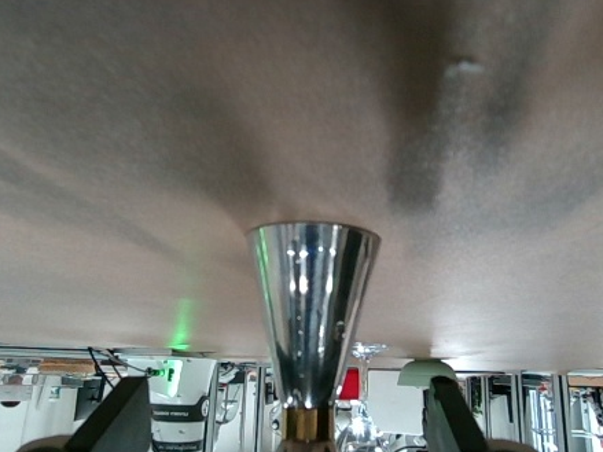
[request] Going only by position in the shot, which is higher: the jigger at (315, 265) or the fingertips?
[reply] the jigger at (315, 265)
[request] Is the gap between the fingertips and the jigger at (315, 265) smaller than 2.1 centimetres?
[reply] no
